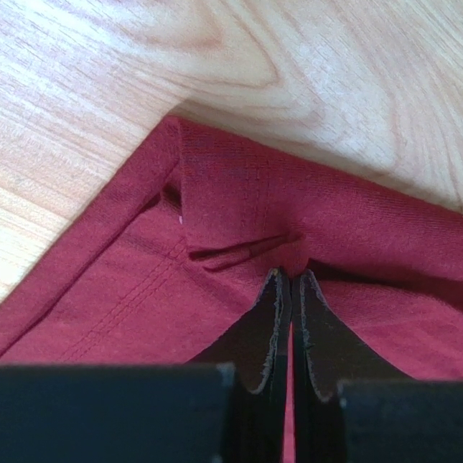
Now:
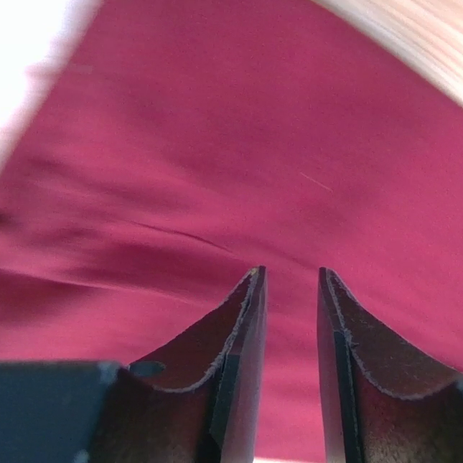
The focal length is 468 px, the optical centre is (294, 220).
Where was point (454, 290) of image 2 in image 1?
hidden
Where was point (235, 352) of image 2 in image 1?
on the gripper
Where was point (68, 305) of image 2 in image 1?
hidden
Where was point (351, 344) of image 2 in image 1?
on the gripper
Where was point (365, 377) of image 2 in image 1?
on the gripper
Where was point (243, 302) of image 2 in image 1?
on the gripper
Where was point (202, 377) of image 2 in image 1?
on the gripper
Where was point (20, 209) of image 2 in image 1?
out of view
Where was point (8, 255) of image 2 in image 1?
out of view
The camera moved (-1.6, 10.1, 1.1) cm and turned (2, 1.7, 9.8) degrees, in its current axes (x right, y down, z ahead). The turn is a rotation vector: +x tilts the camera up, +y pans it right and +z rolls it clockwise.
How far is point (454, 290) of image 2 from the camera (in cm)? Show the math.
In image 1: hidden, so can't triangulate
Depth ≈ 27.5 cm
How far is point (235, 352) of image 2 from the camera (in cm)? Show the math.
In image 1: it moves with the camera, so can't triangulate
Depth ≈ 8.2 cm
